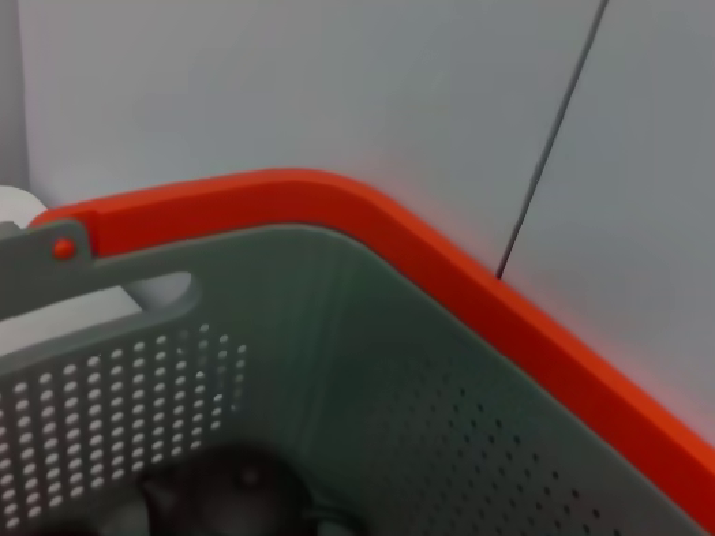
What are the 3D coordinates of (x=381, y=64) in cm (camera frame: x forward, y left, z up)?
(34.2, -1.0, 8.5)

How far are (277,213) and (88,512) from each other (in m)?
0.18

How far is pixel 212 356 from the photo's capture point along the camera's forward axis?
394mm

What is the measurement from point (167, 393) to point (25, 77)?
32.9 centimetres

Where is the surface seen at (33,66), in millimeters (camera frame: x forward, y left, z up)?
(593, 230, 144)

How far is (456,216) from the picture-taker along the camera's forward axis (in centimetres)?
33.7

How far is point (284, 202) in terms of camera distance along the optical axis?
14.07 inches

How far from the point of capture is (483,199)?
1.059 ft

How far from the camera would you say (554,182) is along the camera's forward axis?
29.5 cm

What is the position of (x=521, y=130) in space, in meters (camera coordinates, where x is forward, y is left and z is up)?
(0.299, -0.060, 0.050)

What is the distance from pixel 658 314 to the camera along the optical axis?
0.28 metres

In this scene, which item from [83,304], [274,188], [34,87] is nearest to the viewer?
[274,188]

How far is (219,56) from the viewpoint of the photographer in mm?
435

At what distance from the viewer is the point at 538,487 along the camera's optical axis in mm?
332

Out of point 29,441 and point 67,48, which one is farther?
point 67,48

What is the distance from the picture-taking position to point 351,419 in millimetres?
418

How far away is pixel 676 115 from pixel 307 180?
155 mm

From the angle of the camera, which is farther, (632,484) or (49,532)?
(49,532)

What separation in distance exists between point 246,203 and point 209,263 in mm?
31

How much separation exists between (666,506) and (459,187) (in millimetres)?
139

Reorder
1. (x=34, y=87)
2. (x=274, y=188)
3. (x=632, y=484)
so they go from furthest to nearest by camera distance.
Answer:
(x=34, y=87) → (x=274, y=188) → (x=632, y=484)

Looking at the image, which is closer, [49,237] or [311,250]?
[49,237]

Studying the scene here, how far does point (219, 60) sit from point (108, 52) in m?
0.11
